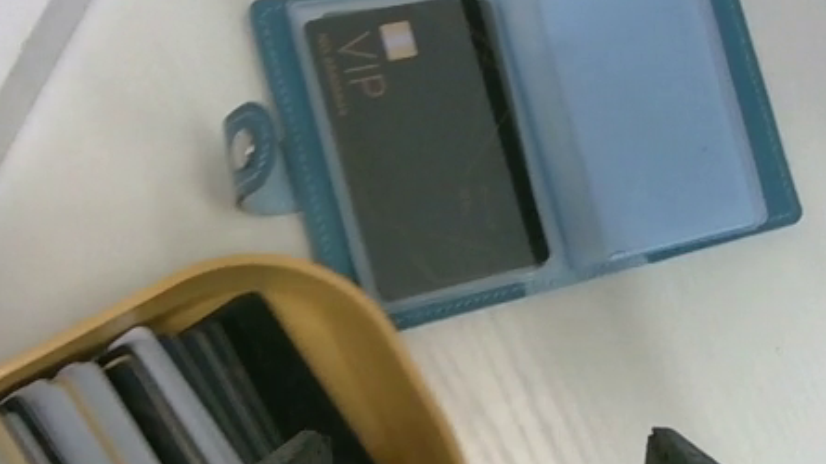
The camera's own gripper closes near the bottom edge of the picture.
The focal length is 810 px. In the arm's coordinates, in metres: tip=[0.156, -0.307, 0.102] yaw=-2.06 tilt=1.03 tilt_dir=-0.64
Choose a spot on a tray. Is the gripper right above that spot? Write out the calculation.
Tray: pixel (418, 429)
Spot straight below the gripper: (440, 451)
Gap right in the image ≈ -0.004 m
Gap up in the image ≈ 0.006 m
Image right, in the arm's axes = (cos(yaw), sin(yaw)) = (cos(-2.06), sin(-2.06)) = (-0.470, -0.883)
Image up, in the arm's axes = (-sin(yaw), cos(yaw)) = (0.883, -0.470)
Move = gap right · image right + gap up · image up = -0.004 · (-0.470, -0.883) + 0.006 · (0.883, -0.470) = (0.007, 0.001) m
Goal = tip + move = (0.156, -0.307) + (0.007, 0.001) = (0.163, -0.306) m
Distance to move = √(0.007² + 0.001²) = 0.007 m
Lined up (within 0.02 m)? 0.007 < 0.02, so yes
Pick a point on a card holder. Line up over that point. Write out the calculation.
Card holder: pixel (637, 116)
Spot straight below the gripper: (440, 451)
Gap right in the image ≈ 0.068 m
Gap up in the image ≈ 0.104 m
Image right, in the arm's axes = (cos(yaw), sin(yaw)) = (cos(-2.06), sin(-2.06)) = (-0.470, -0.883)
Image up, in the arm's axes = (-sin(yaw), cos(yaw)) = (0.883, -0.470)
Move = gap right · image right + gap up · image up = 0.068 · (-0.470, -0.883) + 0.104 · (0.883, -0.470) = (0.060, -0.109) m
Goal = tip + move = (0.156, -0.307) + (0.060, -0.109) = (0.216, -0.416) m
Distance to move = √(0.060² + (-0.109)²) = 0.124 m
Lined up before moving (within 0.02 m)? 0.124 ≥ 0.02, so no
